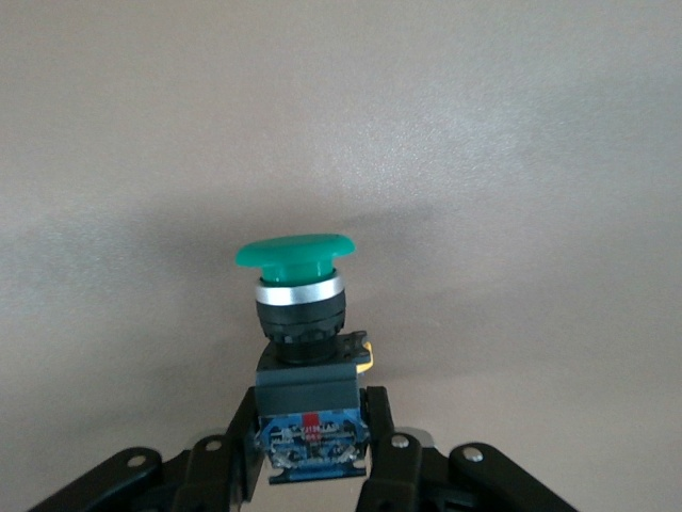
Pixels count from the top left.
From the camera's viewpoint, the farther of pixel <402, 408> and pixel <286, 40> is pixel <402, 408>.
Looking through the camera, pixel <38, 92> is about 16.9 centimeters away.
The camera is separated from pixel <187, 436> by 19.4 centimeters.
